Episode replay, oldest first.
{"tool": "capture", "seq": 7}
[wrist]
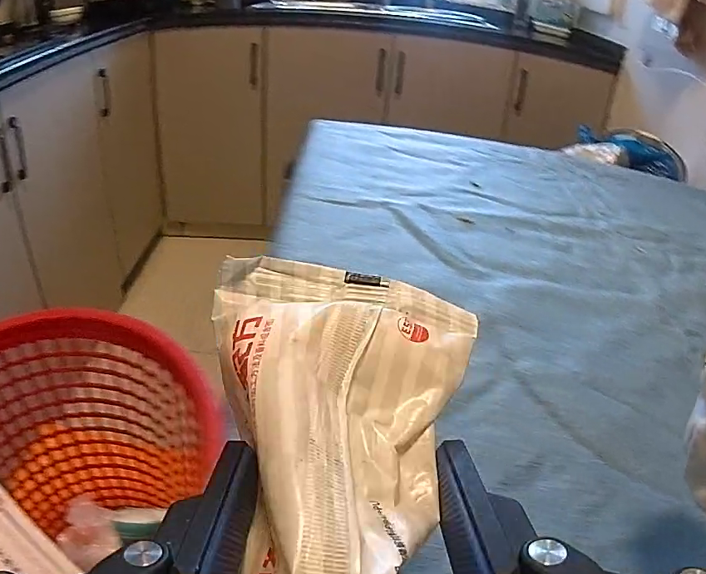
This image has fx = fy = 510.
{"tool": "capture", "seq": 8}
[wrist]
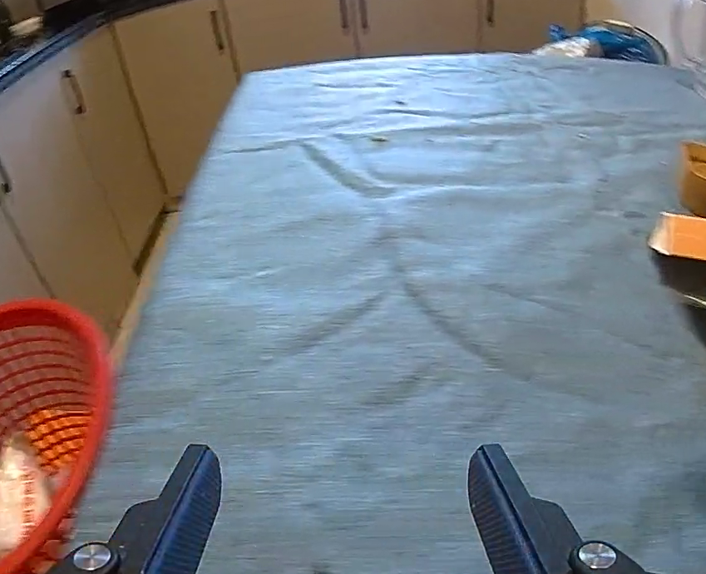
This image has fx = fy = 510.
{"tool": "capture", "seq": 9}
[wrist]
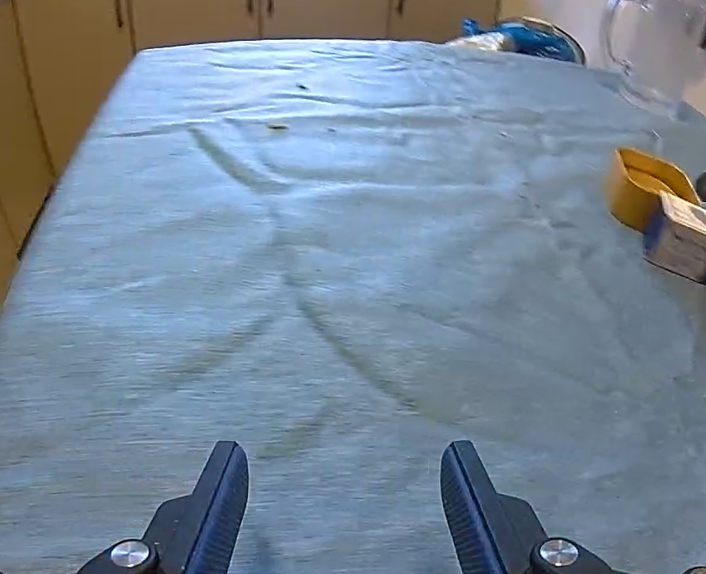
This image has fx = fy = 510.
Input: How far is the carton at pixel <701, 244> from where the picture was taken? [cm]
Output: 26.1
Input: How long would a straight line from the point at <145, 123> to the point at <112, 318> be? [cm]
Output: 20.8
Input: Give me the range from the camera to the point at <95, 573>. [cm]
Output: 6.5
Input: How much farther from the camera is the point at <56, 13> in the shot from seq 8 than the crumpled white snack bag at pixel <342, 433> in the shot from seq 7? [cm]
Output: 112.7
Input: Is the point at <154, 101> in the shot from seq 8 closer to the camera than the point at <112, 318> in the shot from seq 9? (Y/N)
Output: N
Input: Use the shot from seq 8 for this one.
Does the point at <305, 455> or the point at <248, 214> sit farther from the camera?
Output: point at <248, 214>
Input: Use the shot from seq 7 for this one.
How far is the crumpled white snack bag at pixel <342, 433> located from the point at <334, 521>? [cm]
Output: 2.3
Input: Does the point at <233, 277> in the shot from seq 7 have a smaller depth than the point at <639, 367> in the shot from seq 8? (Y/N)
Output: Y
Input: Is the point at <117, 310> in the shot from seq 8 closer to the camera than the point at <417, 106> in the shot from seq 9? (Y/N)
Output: N
